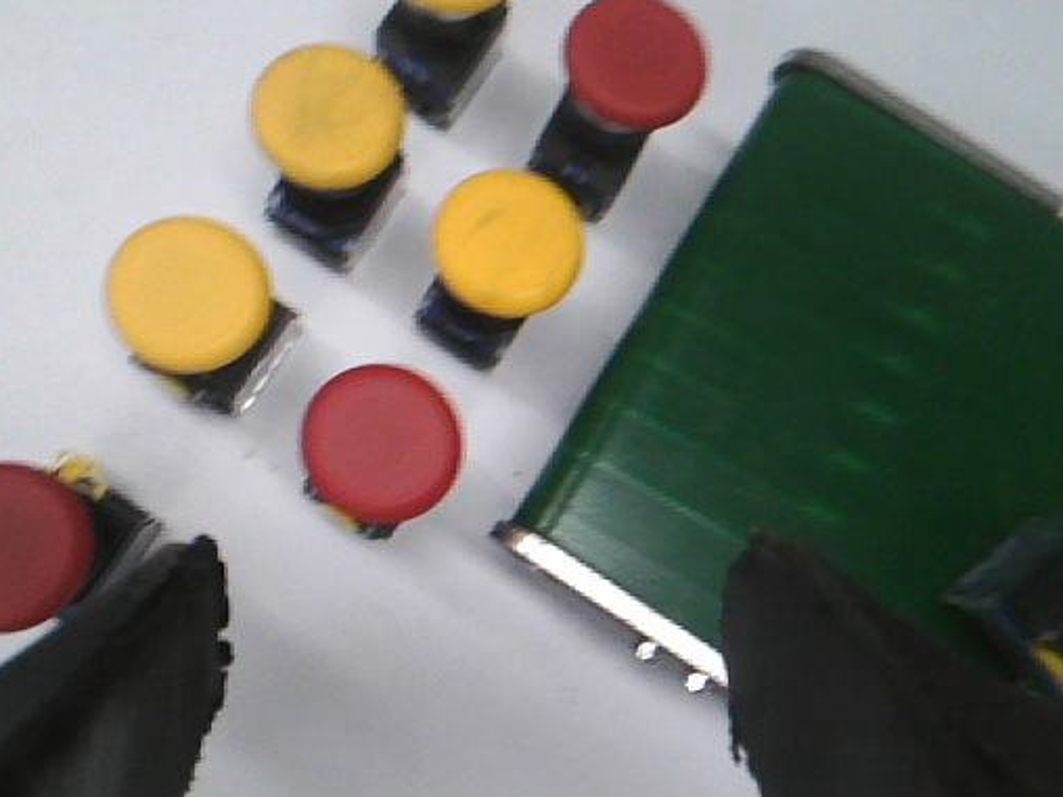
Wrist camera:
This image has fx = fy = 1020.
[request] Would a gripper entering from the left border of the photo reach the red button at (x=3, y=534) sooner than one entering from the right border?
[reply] yes
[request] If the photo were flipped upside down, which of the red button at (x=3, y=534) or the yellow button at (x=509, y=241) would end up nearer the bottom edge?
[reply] the yellow button
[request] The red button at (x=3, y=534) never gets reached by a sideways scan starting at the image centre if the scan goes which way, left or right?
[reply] right
